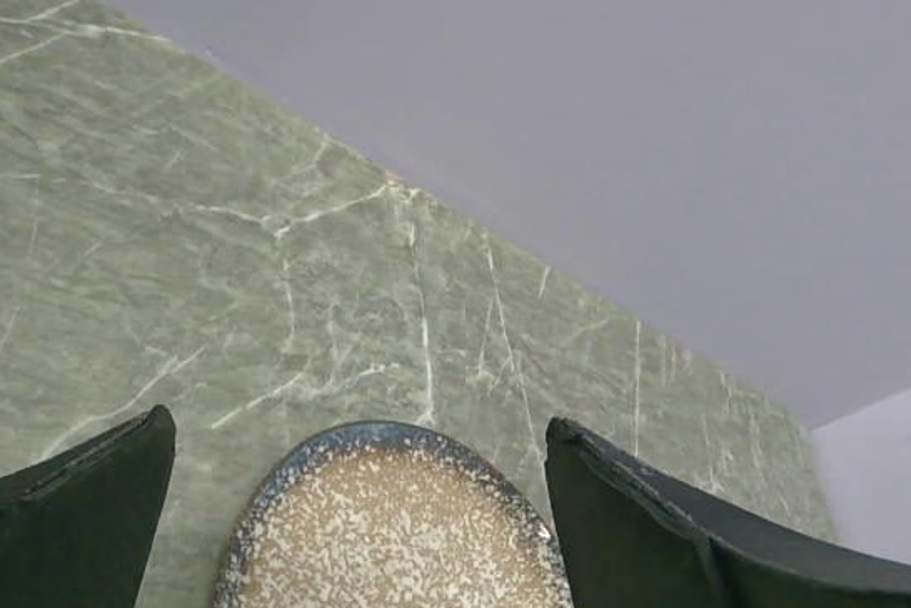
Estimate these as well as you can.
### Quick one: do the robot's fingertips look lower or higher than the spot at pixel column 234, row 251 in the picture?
In the picture, the robot's fingertips appear lower than the spot at pixel column 234, row 251.

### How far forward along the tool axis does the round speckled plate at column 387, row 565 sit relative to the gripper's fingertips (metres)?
About 0.074 m along the axis.

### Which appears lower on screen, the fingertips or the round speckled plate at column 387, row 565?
In the photo, the round speckled plate at column 387, row 565 appears lower than the fingertips.

